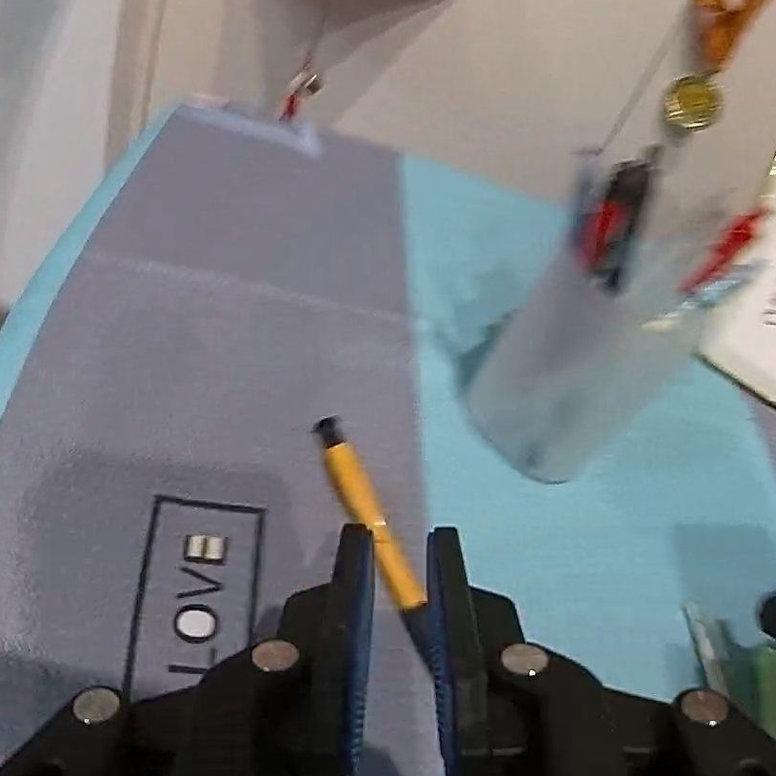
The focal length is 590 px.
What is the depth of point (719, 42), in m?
0.476
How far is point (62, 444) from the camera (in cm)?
18.3
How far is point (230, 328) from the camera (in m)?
0.245
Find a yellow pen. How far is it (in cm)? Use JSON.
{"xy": [344, 468], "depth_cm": 21.6}
